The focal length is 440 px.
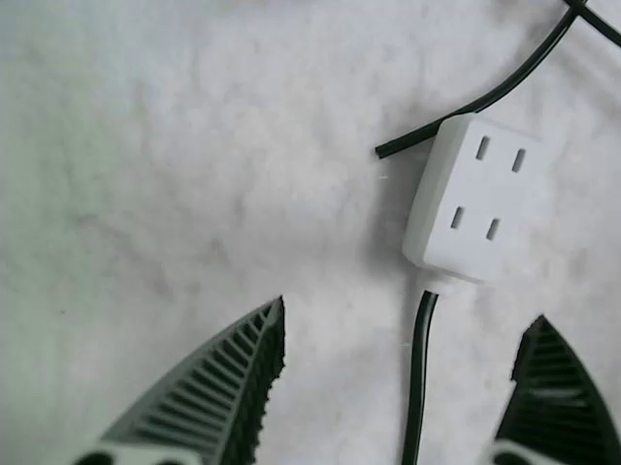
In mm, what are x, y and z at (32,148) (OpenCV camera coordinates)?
(-100, -31, 158)

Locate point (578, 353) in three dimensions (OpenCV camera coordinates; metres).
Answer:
(0.094, 0.041, 0.153)

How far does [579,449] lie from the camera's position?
78 millimetres

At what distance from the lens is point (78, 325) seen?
15.8cm

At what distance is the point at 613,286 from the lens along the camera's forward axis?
0.152 m

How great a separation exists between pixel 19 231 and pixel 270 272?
0.300 ft

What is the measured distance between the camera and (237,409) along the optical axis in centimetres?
8.9

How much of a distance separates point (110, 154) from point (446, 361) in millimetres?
140

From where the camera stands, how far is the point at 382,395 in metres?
0.155

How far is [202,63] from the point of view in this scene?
0.155m

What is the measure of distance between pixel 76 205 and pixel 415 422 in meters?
0.142

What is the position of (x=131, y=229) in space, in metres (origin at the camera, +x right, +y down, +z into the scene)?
(-0.064, -0.002, 0.157)

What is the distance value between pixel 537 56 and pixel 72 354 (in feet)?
0.635

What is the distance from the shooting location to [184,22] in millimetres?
155

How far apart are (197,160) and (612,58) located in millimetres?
149

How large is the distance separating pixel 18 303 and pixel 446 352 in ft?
0.504

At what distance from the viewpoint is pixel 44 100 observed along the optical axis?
0.516ft

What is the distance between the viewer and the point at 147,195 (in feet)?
0.514
